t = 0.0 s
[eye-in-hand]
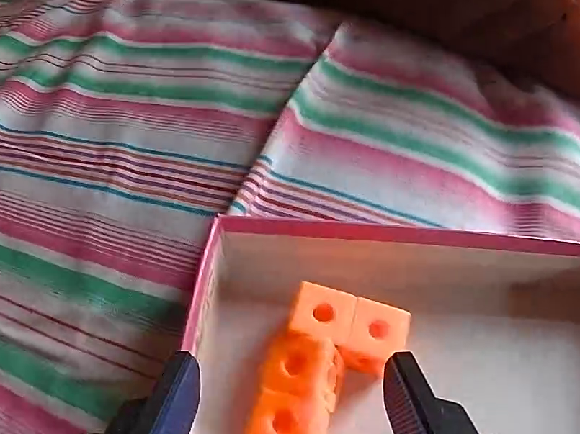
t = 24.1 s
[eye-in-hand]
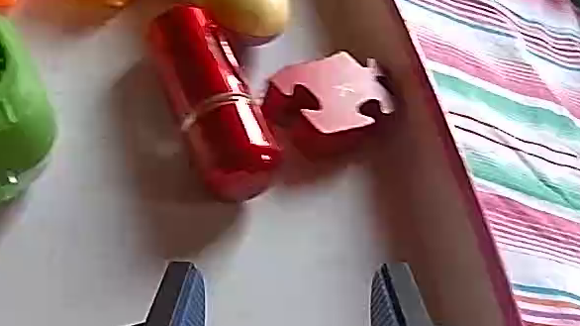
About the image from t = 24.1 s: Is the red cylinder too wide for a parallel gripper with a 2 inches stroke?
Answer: no
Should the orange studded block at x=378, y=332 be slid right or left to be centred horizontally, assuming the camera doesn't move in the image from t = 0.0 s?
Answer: left
